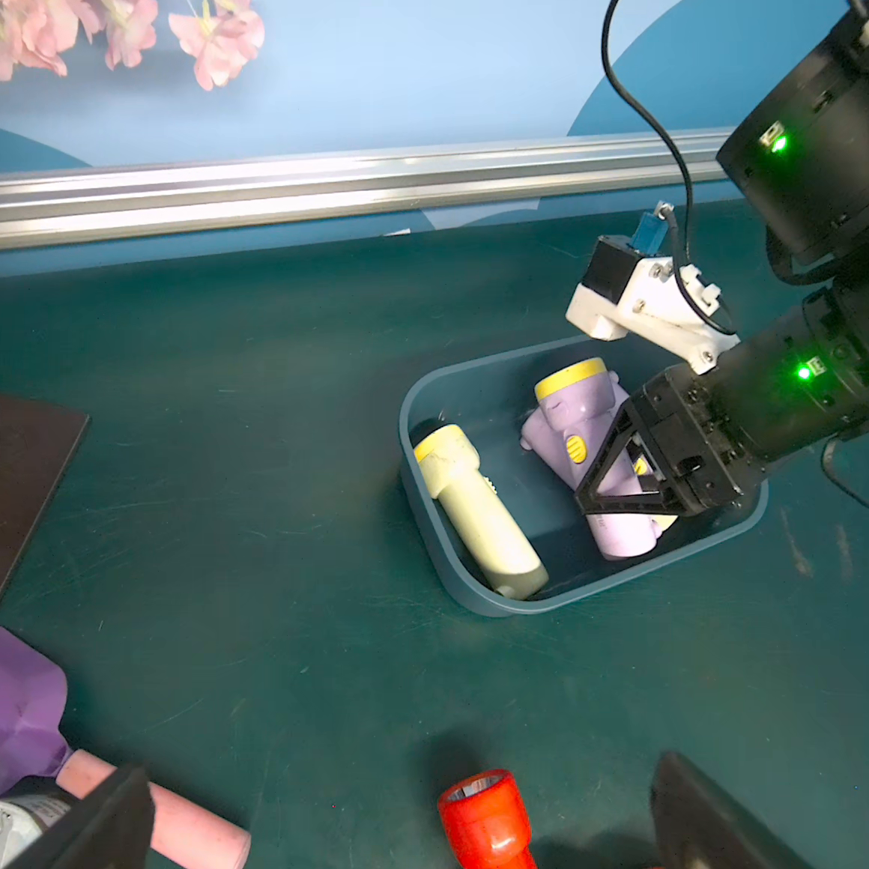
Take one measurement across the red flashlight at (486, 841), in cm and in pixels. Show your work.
Real size ≈ 4.2 cm
Opposite edges: (454, 852), (530, 827)
Apparent size = √((530 - 454)² + (852 - 827)²) = 80 px
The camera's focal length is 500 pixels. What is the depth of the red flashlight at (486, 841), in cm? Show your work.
Distance from the camera = focal length · real size / apparent size = 500 · 4.2 / 80 = 26.2 cm
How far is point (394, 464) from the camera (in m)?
0.38
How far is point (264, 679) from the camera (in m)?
0.30
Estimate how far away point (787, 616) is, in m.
0.38
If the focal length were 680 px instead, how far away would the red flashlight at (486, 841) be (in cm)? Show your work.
Distance from the camera = focal length · real size / apparent size = 680 · 4.2 / 80 = 35.7 cm
